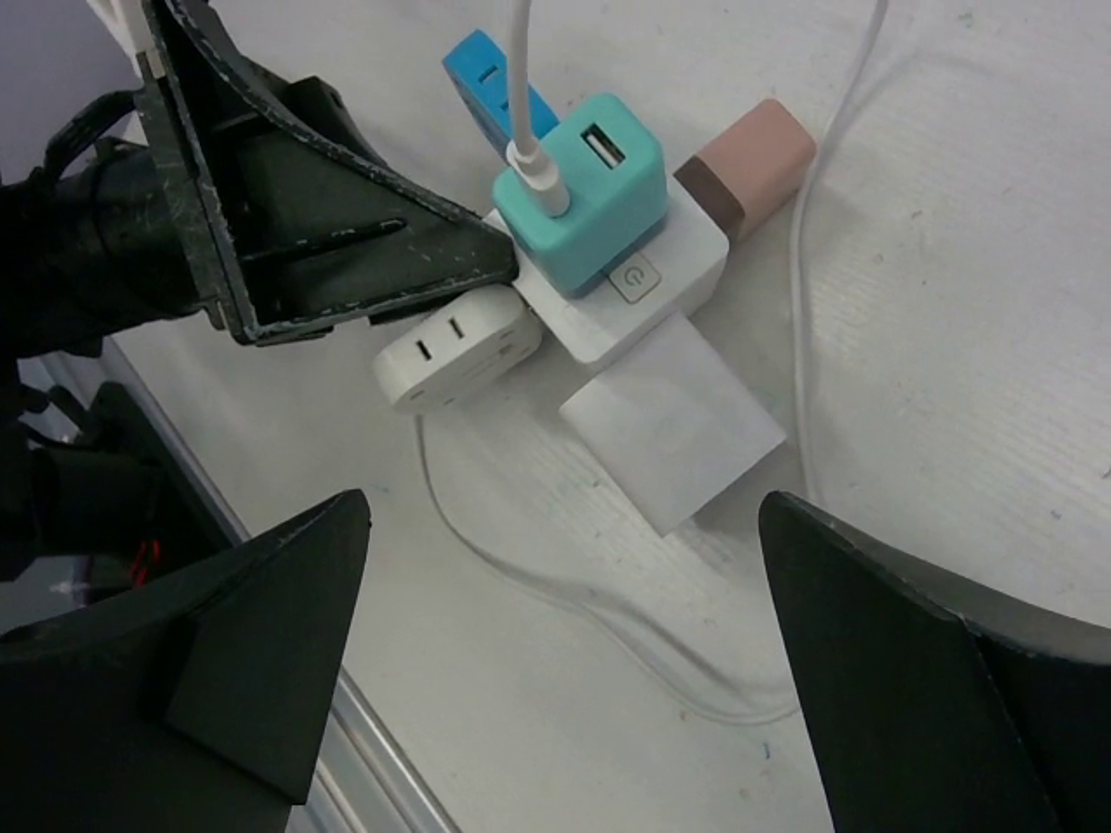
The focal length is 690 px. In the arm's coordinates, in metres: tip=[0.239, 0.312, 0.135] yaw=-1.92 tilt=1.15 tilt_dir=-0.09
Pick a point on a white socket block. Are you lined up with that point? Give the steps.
White socket block: at (665, 417)
Where the gripper would land if lowered vertically: (734, 532)
Error right in the image ≈ -0.004 m
Error up in the image ≈ 0.034 m
Image right, in the arm's axes = (cos(yaw), sin(yaw)) = (cos(-1.92), sin(-1.92)) = (-0.342, -0.940)
Image up, in the arm's axes = (-sin(yaw), cos(yaw)) = (0.940, -0.342)
Move = error right * image right + error up * image up = -0.004 * (-0.342, -0.940) + 0.034 * (0.940, -0.342) = (0.033, -0.008) m
Target = tip + move = (0.239, 0.312) + (0.033, -0.008) = (0.272, 0.304) m
Distance to move = sqrt(0.033^2 + (-0.008)^2) = 0.034 m
Lined up (within 0.02 m)? 0.034 >= 0.02, so no
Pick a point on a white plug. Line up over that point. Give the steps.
White plug: at (476, 337)
Where the gripper would land if lowered vertically: (734, 532)
Error right in the image ≈ -0.051 m
Error up in the image ≈ 0.058 m
Image right, in the arm's axes = (cos(yaw), sin(yaw)) = (cos(-1.92), sin(-1.92)) = (-0.342, -0.940)
Image up, in the arm's axes = (-sin(yaw), cos(yaw)) = (0.940, -0.342)
Move = error right * image right + error up * image up = -0.051 * (-0.342, -0.940) + 0.058 * (0.940, -0.342) = (0.072, 0.028) m
Target = tip + move = (0.239, 0.312) + (0.072, 0.028) = (0.311, 0.340) m
Distance to move = sqrt(0.072^2 + 0.028^2) = 0.077 m
Lined up to begin with (within 0.02 m)? 0.077 >= 0.02, so no
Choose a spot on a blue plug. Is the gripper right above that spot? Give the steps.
Blue plug: at (476, 65)
Where the gripper would land if lowered vertically: (734, 532)
Error right in the image ≈ -0.046 m
Error up in the image ≈ 0.146 m
Image right, in the arm's axes = (cos(yaw), sin(yaw)) = (cos(-1.92), sin(-1.92)) = (-0.342, -0.940)
Image up, in the arm's axes = (-sin(yaw), cos(yaw)) = (0.940, -0.342)
Move = error right * image right + error up * image up = -0.046 * (-0.342, -0.940) + 0.146 * (0.940, -0.342) = (0.153, -0.007) m
Target = tip + move = (0.239, 0.312) + (0.153, -0.007) = (0.392, 0.305) m
Distance to move = sqrt(0.153^2 + (-0.007)^2) = 0.153 m
Lined up (within 0.02 m)? 0.153 >= 0.02, so no
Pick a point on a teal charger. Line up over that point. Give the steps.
Teal charger: at (608, 155)
Where the gripper would land if lowered vertically: (734, 532)
Error right in the image ≈ 0.011 m, after correcting for the viewing angle (in raw pixels, the point is left of the landing spot)
Error up in the image ≈ 0.084 m
Image right, in the arm's axes = (cos(yaw), sin(yaw)) = (cos(-1.92), sin(-1.92)) = (-0.342, -0.940)
Image up, in the arm's axes = (-sin(yaw), cos(yaw)) = (0.940, -0.342)
Move = error right * image right + error up * image up = 0.011 * (-0.342, -0.940) + 0.084 * (0.940, -0.342) = (0.075, -0.039) m
Target = tip + move = (0.239, 0.312) + (0.075, -0.039) = (0.314, 0.273) m
Distance to move = sqrt(0.075^2 + (-0.039)^2) = 0.085 m
Lined up to begin with (within 0.02 m)? 0.085 >= 0.02, so no
